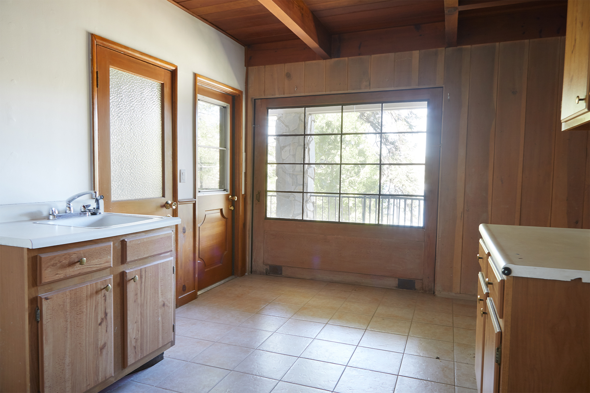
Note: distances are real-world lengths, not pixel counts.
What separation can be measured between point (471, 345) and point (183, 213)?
7.96 feet

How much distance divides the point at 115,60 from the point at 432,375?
2.80 meters

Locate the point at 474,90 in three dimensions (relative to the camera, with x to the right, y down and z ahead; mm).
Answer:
(1584, -935, 3344)

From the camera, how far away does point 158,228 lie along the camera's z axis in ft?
6.95

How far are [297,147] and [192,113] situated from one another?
1.20 m

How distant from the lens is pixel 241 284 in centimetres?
388

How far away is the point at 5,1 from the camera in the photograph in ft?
6.23

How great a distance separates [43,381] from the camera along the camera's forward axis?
5.04 ft

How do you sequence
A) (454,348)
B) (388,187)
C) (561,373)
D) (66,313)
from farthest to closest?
(388,187), (454,348), (66,313), (561,373)

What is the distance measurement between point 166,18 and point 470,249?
10.6ft

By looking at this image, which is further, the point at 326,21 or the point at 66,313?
the point at 326,21

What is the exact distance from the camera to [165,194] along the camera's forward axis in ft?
9.98

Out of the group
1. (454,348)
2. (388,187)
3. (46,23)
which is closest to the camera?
(46,23)

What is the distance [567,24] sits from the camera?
1795 millimetres

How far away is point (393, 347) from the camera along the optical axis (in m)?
2.49

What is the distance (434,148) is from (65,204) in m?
3.00

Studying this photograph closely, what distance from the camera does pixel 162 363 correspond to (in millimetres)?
2242

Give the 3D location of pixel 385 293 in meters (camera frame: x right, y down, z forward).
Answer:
(0.86, 0.93, 3.59)

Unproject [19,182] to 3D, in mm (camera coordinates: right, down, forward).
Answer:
(-1440, -72, 1979)

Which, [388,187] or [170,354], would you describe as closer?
[170,354]

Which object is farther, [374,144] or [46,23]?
[374,144]

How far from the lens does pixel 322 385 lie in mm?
2031

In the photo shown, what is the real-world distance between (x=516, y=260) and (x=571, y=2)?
52.2 inches
